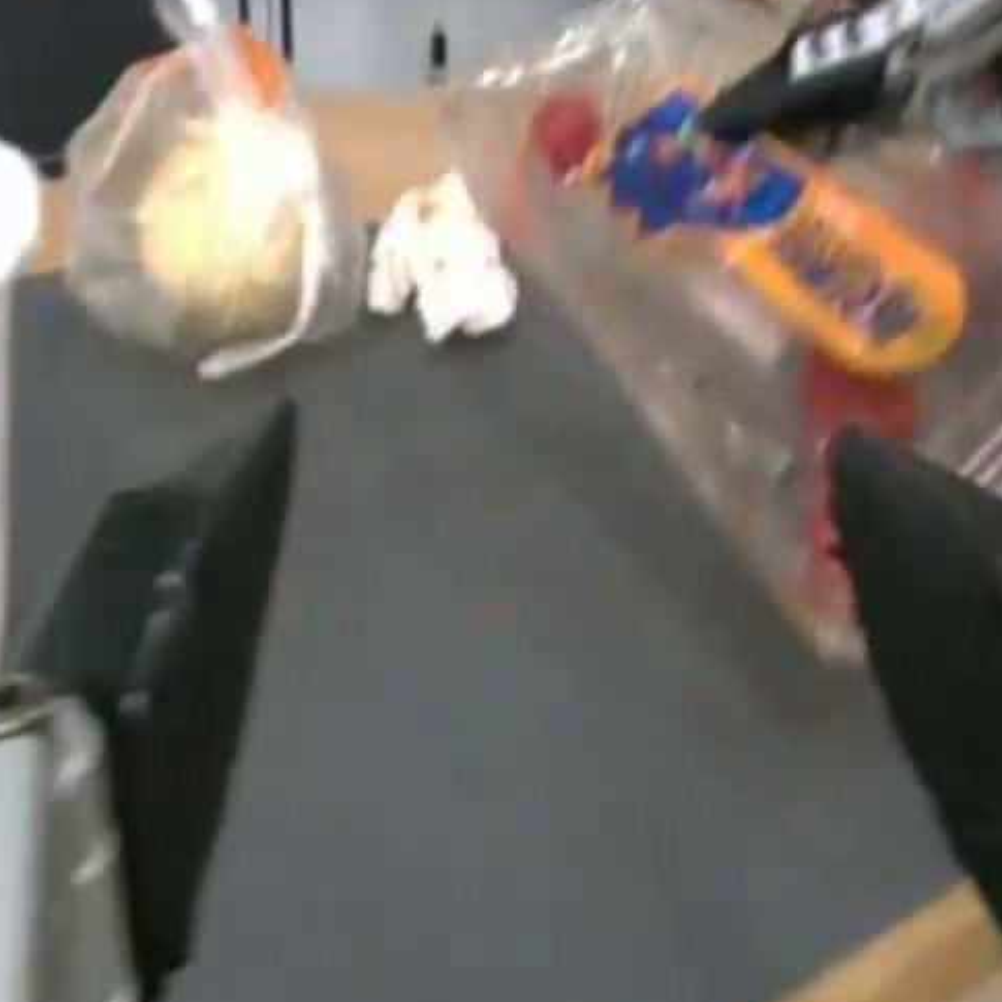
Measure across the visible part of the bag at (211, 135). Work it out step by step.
Real size ~ 8.6 cm
Edge pixels: (73, 201), (294, 97)
Size in pixels = sqrt((294 - 73)**2 + (201 - 97)**2) = 244 px
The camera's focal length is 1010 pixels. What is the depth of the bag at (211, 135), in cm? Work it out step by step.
Distance = focal length * real size / size in pixels = 1010 * 8.6 / 244 = 35.6 cm
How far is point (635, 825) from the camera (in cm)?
22.8
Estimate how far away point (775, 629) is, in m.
0.286
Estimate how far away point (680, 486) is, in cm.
34.3
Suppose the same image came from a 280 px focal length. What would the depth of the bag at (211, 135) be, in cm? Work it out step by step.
Distance = focal length * real size / size in pixels = 280 * 8.6 / 244 = 9.9 cm
